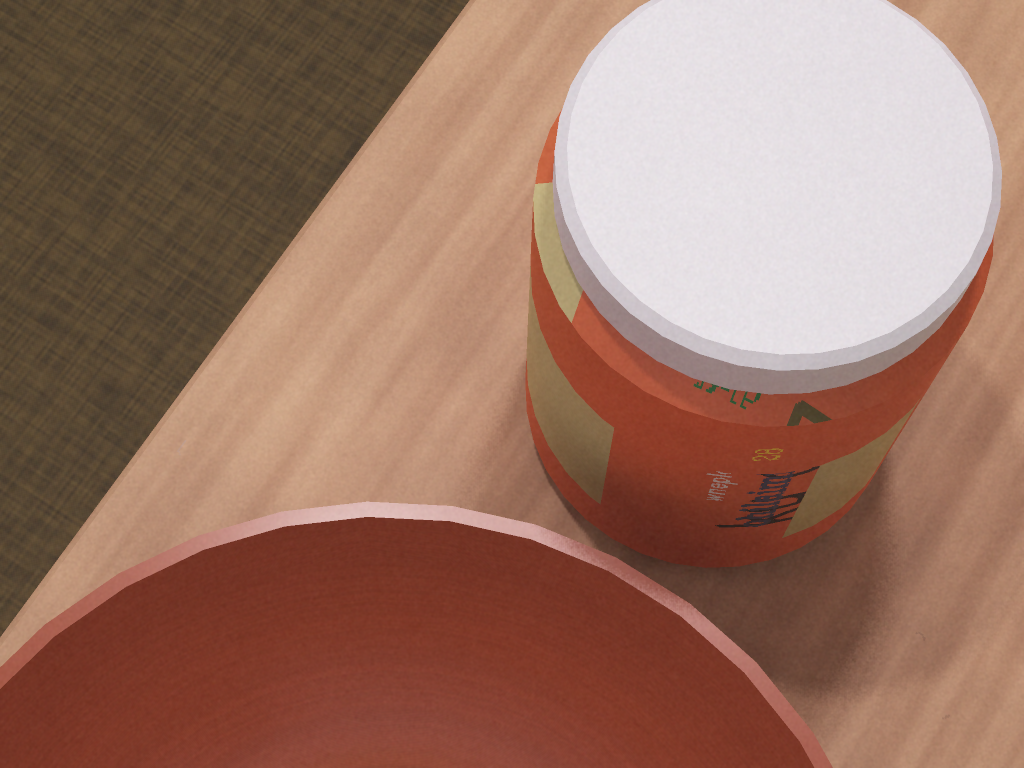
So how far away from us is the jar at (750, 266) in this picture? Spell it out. Thirty centimetres.
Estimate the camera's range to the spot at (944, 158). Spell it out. Thirty-one centimetres.
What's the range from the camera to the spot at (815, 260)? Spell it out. Thirty centimetres.
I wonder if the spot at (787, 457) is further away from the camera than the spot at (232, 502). No.
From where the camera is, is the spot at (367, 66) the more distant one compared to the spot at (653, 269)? Yes.
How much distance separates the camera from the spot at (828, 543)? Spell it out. Forty-one centimetres.
